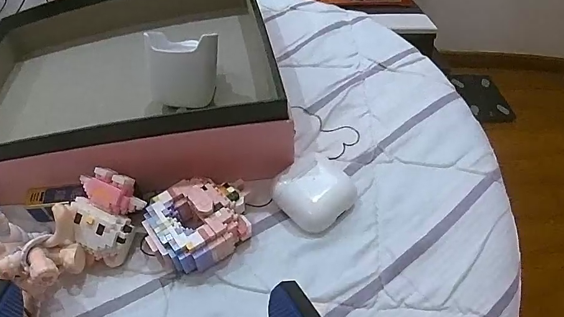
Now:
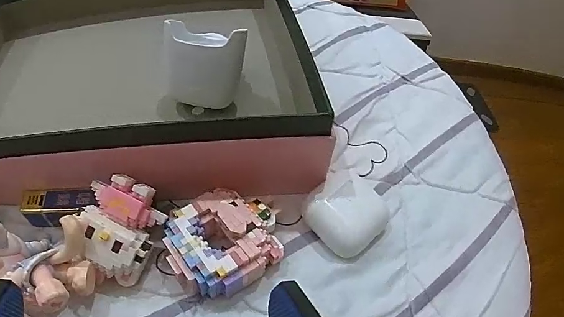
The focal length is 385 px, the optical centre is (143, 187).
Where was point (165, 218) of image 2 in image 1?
[145, 204]
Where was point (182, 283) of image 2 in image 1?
[161, 261]
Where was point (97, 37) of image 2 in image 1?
[97, 53]
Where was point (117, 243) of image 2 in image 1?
[101, 226]
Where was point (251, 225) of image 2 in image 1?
[218, 205]
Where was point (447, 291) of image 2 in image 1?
[420, 262]
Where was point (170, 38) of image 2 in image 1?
[149, 48]
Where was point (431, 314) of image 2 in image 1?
[403, 284]
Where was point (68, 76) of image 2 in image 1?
[69, 90]
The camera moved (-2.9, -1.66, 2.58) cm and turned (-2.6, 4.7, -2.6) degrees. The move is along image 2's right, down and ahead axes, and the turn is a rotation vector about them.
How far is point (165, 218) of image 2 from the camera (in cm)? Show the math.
Same point in image 1: (145, 204)
Lens distortion: small
Corrected for the turn = (145, 204) rotated by (2.6, -4.7, 2.6) degrees = (113, 186)
Parallax in x = 113 − 165 = -52 px
Pixels from centre = 113 − 143 = -30 px
Depth = (focal length × move right − pixels from centre × move ahead) / parallax = (385 × (-2.9) − (-30) × 2.58) / (-52) = (-1116.5 − (-77.4)) / (-52) = -1039.1 / (-52) = 20.0 cm
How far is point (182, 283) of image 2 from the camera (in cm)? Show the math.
Same point in image 1: (161, 261)
Lens distortion: small
Corrected for the turn = (161, 261) rotated by (2.6, -4.7, 2.6) degrees = (126, 243)
Parallax in x = 126 − 182 = -56 px
Pixels from centre = 126 − 143 = -17 px
Depth = (focal length × move right − pixels from centre × move ahead) / parallax = (385 × (-2.9) − (-17) × 2.58) / (-56) = (-1116.5 − (-43.86)) / (-56) = -1072.64 / (-56) = 19.2 cm
